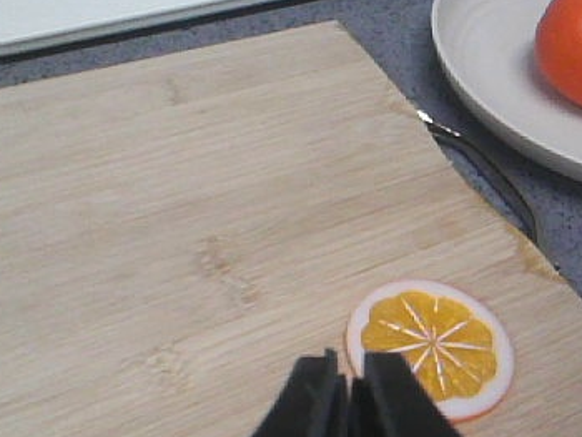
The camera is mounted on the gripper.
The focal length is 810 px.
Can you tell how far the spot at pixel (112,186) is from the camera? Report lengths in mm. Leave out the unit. 326
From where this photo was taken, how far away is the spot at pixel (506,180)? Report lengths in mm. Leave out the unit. 356
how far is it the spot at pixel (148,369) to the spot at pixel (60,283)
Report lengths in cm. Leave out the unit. 4.8
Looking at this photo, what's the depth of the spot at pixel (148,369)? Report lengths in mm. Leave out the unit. 274
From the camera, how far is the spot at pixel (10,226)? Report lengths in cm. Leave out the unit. 30.9
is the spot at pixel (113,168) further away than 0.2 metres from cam Yes.
